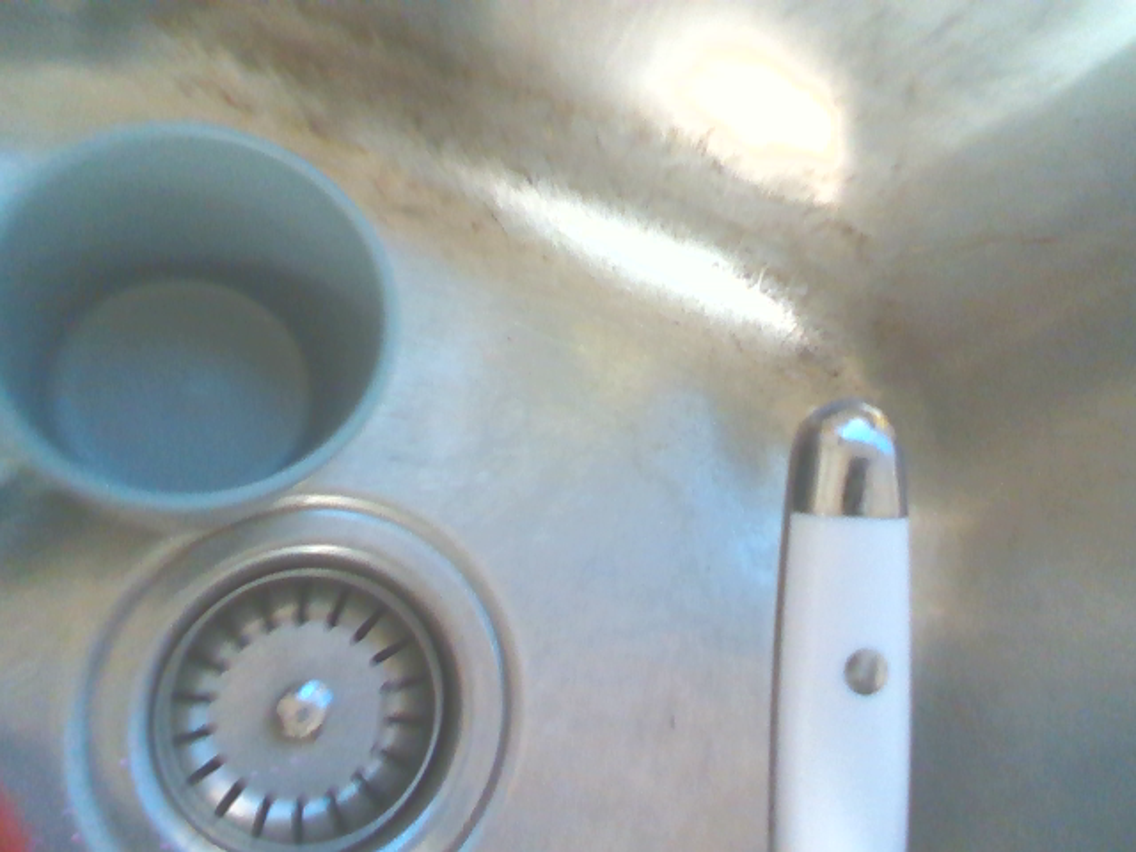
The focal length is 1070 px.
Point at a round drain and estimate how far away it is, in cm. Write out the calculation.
Location: (302, 702)
Opposite edges: (87, 673), (504, 673)
Size in the image = 504 - 87 = 417 px
Actual size ≈ 11.7 cm
Depth = focal length * actual size / size in the image = 1070 * 11.7 / 417 = 30.0 cm
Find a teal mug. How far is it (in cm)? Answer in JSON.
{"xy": [178, 318], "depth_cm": 32.2}
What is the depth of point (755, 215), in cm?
38.0
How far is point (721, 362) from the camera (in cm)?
37.5
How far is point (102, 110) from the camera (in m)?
0.33
